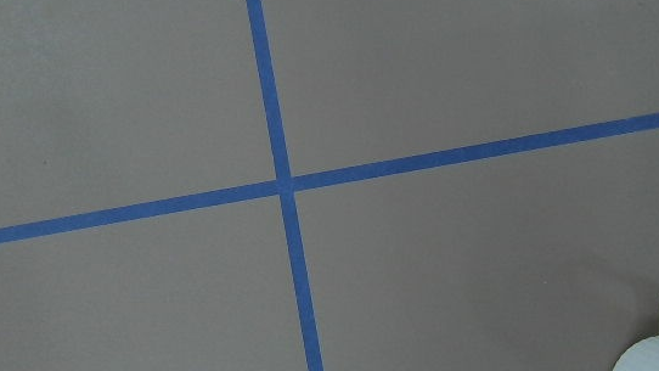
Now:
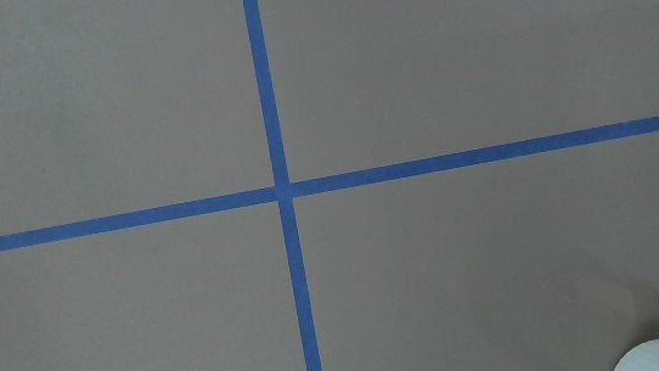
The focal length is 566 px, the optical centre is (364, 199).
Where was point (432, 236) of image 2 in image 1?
[433, 231]
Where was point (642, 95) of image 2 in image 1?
[646, 91]
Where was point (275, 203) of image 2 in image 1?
[276, 197]
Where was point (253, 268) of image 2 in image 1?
[254, 262]
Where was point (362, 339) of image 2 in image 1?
[363, 334]
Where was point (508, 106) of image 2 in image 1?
[511, 101]
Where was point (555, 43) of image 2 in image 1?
[558, 38]
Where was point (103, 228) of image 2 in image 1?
[104, 220]
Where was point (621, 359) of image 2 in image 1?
[622, 356]
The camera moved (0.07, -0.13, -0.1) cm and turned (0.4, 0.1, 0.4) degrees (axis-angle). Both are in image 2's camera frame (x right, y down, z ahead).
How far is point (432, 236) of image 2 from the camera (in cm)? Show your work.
Same point in image 1: (433, 231)
Lens distortion: small
Corrected for the turn = (433, 231) rotated by (-0.4, -0.1, -0.4) degrees = (432, 234)
Parallax in y = 234 − 236 = -2 px, too small to triangulate
Depth ≈ 37.4 cm
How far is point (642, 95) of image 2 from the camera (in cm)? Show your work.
Same point in image 1: (646, 91)
Lens distortion: small
Corrected for the turn = (646, 91) rotated by (-0.4, -0.1, -0.4) degrees = (644, 93)
Parallax in x = 644 − 642 = 2 px, too small to triangulate
Depth ≈ 37.6 cm
